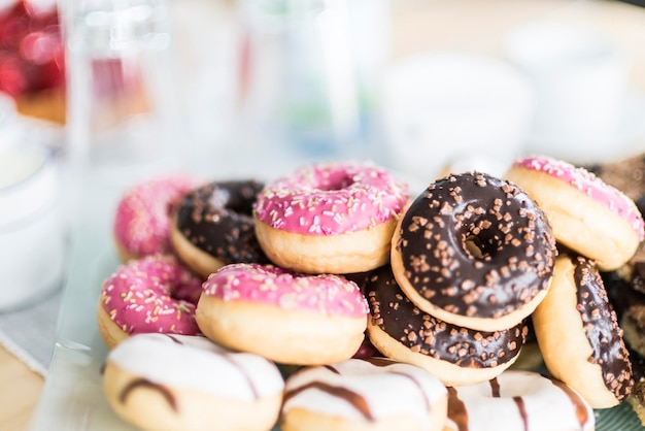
Query: Compute the depth of the pink frosted donut with sprinkles at (283, 315) in camera coordinates.
Result: 0.510 m
Query: Find the distance between the chocolate donut with sprinkles at (474, 253) and the camera.
Result: 0.569 m
Query: In this image, is the surface at (117, 161) over 0.6 m away from the camera? True or false?
Result: true
Query: What is the distance between the white bowl at (454, 110) and the chocolate donut with sprinkles at (474, 253), measured point to point?
Result: 0.283 m
Query: Which of the two, the surface at (211, 256) or the white bowl at (454, 110), is further from the camera?
Result: the white bowl at (454, 110)
Query: Could you estimate how far the surface at (248, 364) is from the camera?
Result: 0.505 m
Query: What distance is the surface at (509, 202) from the camera at?
Result: 0.547 m
